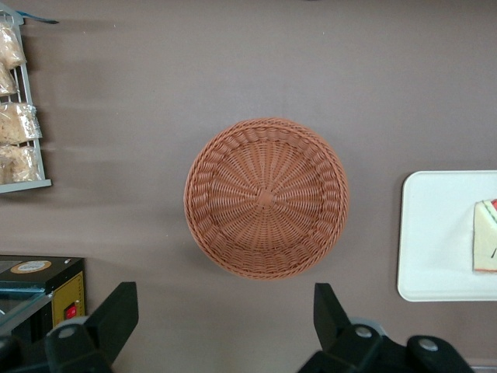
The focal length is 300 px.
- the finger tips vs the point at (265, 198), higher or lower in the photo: Lower.
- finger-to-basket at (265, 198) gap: 41.4cm.
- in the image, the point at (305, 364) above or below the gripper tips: Below.
